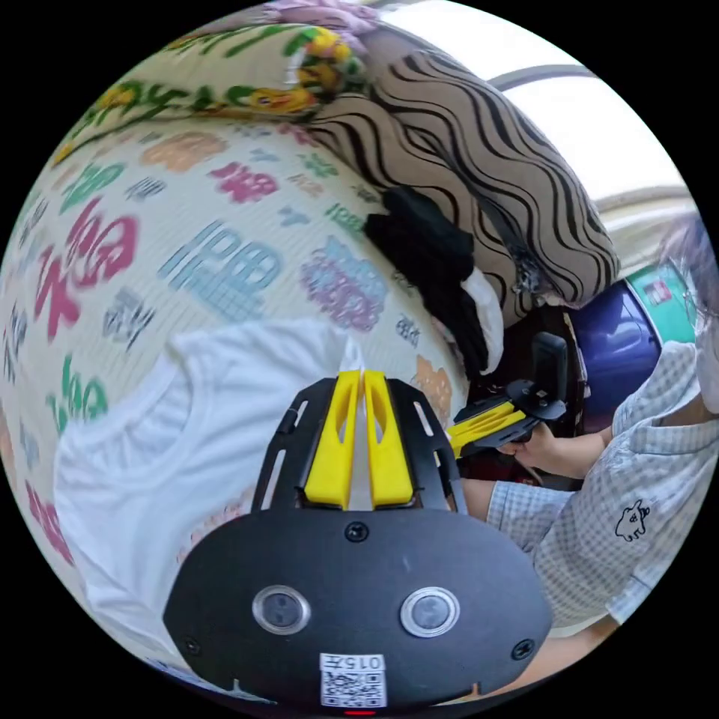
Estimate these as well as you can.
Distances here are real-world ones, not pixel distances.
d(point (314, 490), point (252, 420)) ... 205 millimeters.
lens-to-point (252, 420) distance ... 227 millimeters.
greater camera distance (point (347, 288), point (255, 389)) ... Point (347, 288).
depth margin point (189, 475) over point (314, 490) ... 107 millimeters.
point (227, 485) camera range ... 190 millimeters.
